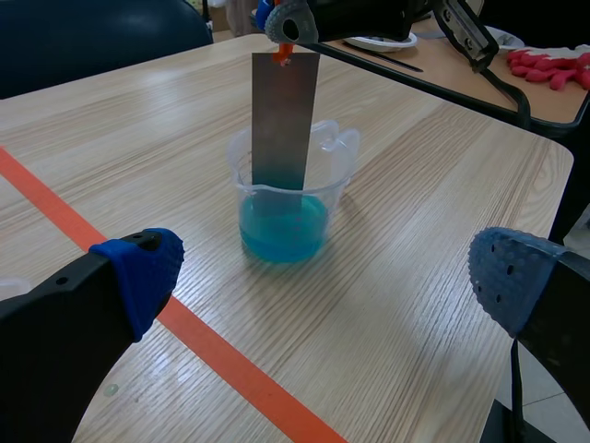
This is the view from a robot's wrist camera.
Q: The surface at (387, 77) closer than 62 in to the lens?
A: yes
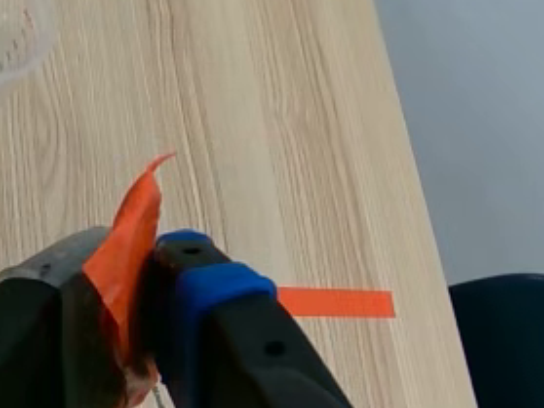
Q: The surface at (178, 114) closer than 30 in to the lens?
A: yes
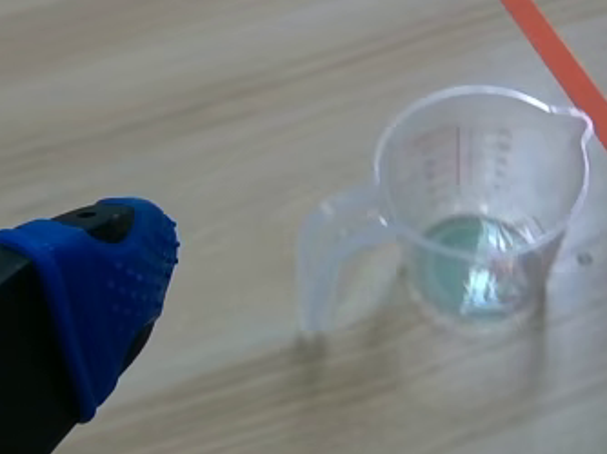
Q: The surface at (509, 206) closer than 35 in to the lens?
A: yes
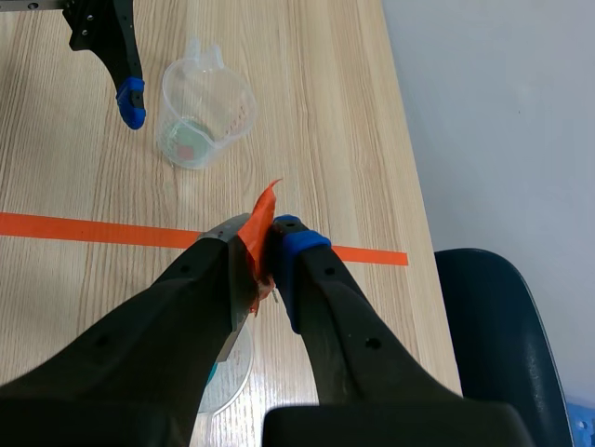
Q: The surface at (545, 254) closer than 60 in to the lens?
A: yes
